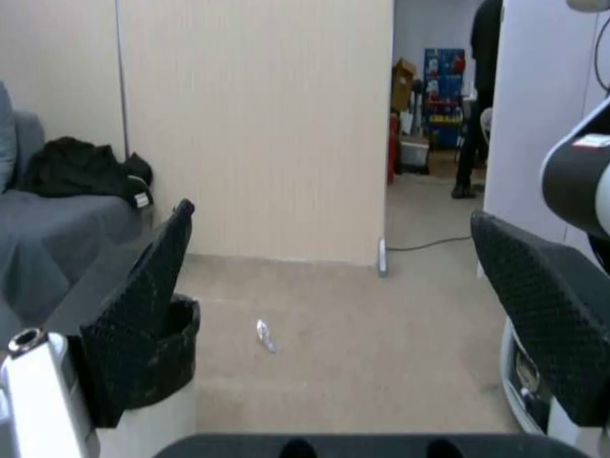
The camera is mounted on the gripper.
**Question:** Depth estimate for pixel <464, 199>, please.
**Answer:** Around 3.16 metres.

**Question:** Pixel <236, 393> or pixel <241, 219>, farther from camera?
**Answer:** Pixel <241, 219>.

**Question:** Pixel <241, 391> vs pixel <213, 176>: is the first one farther from the camera? Write 1 for yes and 0 for no.
**Answer:** 0

**Question:** Compute the depth of pixel <101, 180> in camera coordinates.
**Answer:** Around 1.49 metres.

**Question:** Can you tell if pixel <286, 45> is more than 4 metres away from the camera? Write 1 for yes and 0 for no.
**Answer:** 0

